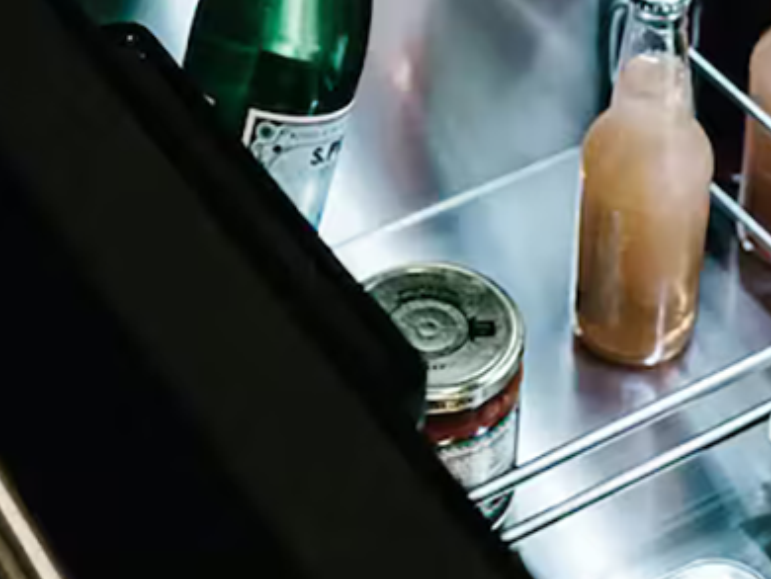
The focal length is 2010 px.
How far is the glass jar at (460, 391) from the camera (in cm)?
83.1
